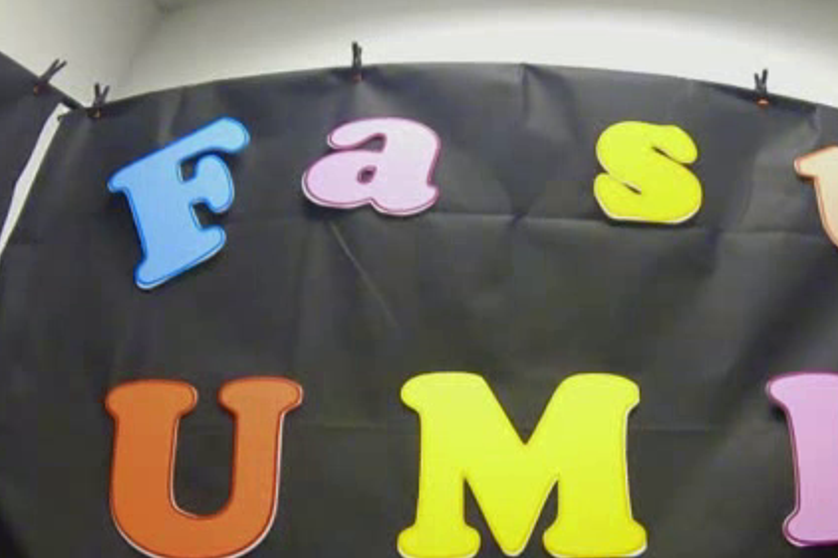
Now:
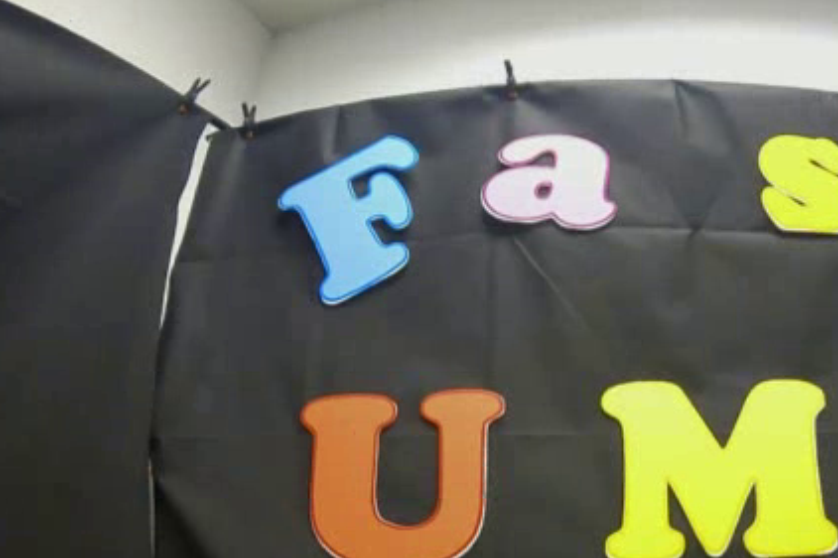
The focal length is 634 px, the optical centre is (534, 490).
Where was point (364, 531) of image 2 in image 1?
[160, 520]
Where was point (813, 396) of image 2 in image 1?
[626, 391]
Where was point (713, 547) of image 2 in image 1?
[510, 546]
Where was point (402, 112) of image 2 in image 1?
[243, 94]
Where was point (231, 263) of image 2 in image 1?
[58, 246]
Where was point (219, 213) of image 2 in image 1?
[54, 196]
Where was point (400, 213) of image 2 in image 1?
[222, 196]
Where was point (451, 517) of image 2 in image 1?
[244, 508]
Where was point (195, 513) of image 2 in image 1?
[6, 501]
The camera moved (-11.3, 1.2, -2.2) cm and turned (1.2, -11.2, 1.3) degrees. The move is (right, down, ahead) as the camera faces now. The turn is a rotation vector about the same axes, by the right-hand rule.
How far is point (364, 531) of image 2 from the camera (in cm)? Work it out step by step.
In image 1: (160, 520)
Lens distortion: too large to triangulate
Depth by eye ≈ 85.4 cm
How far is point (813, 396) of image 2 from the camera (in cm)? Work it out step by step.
In image 1: (626, 391)
Lens distortion: too large to triangulate
Depth by eye ≈ 83.2 cm
